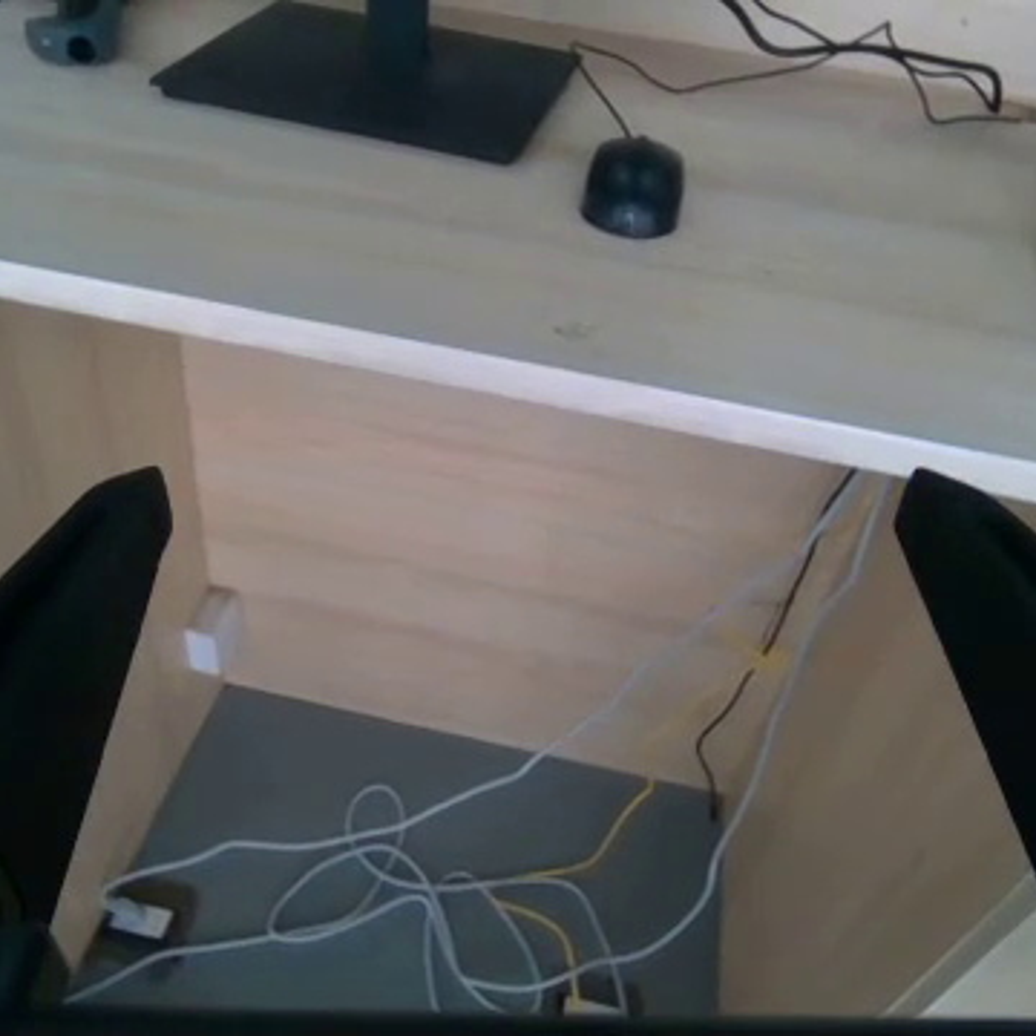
Along the camera's viewing axis, the black mouse is forty-six centimetres out.
The real width of the black mouse is roughly five centimetres.
